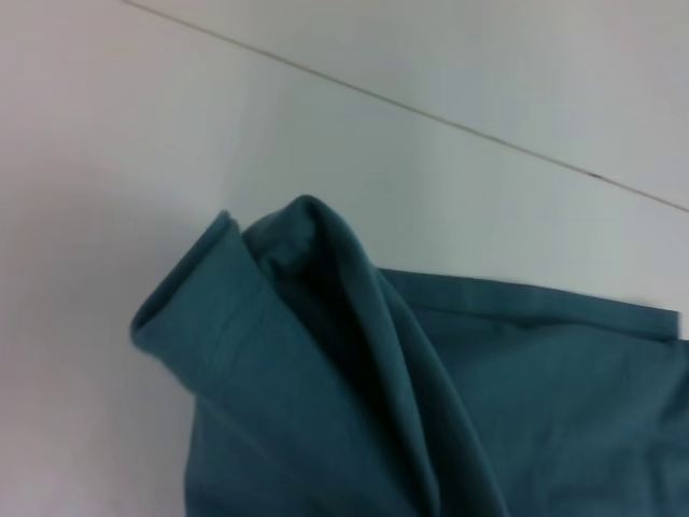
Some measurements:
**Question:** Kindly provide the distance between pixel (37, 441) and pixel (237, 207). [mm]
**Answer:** They're about 135 mm apart.

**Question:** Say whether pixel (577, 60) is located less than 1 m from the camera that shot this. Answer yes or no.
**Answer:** Yes

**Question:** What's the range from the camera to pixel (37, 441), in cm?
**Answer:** Close to 24.4 cm.

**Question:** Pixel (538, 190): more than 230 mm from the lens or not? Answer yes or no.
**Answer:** Yes

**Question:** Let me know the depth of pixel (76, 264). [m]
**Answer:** It's about 0.270 m away.

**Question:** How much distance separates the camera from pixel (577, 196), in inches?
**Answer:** Looks like 19.2 in.

